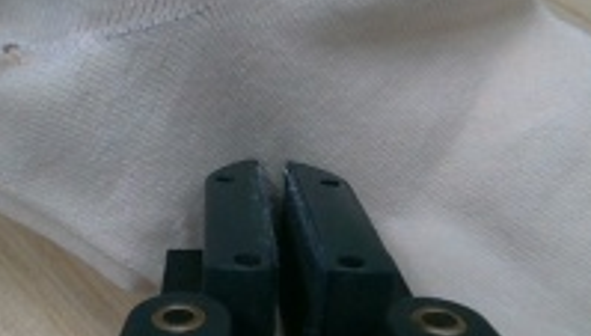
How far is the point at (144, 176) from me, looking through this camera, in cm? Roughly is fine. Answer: About 10 cm.
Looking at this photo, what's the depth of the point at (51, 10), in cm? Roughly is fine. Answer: About 9 cm.
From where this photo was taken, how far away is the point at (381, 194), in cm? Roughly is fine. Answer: About 11 cm.
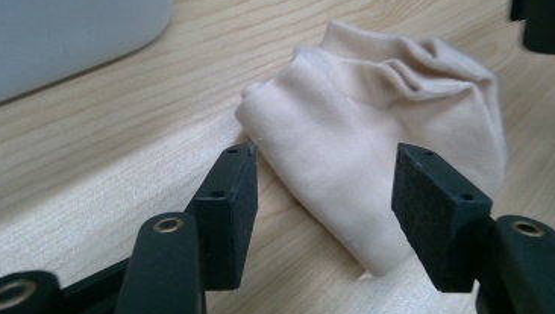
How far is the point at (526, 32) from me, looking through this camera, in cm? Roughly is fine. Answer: About 10 cm.
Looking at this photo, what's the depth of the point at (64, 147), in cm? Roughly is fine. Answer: About 13 cm.
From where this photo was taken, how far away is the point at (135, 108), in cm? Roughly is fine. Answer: About 14 cm.
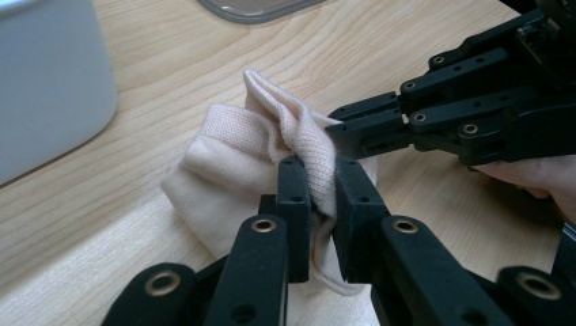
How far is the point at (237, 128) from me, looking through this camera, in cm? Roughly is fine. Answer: About 11 cm.
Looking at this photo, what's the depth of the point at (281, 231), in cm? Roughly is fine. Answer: About 7 cm.
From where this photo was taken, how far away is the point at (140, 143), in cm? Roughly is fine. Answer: About 16 cm.
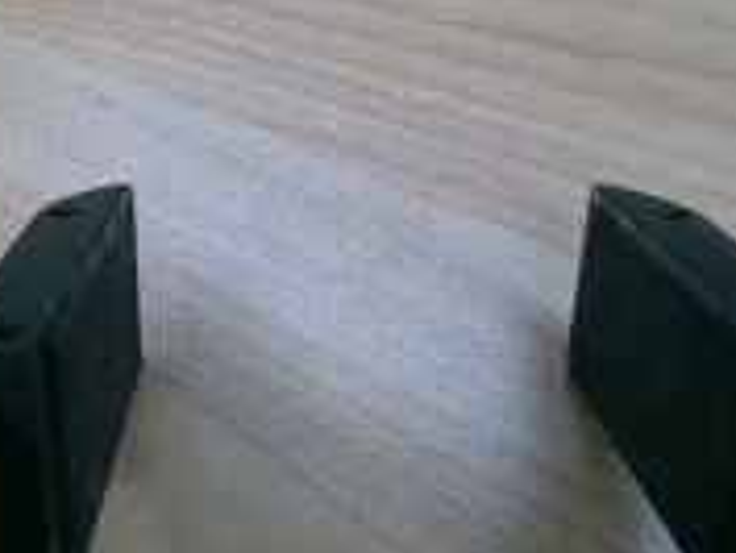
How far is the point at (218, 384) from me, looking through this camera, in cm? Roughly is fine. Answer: About 11 cm.
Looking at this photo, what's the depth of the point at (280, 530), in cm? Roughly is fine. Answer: About 10 cm.
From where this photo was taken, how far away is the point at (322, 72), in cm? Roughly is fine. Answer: About 13 cm.
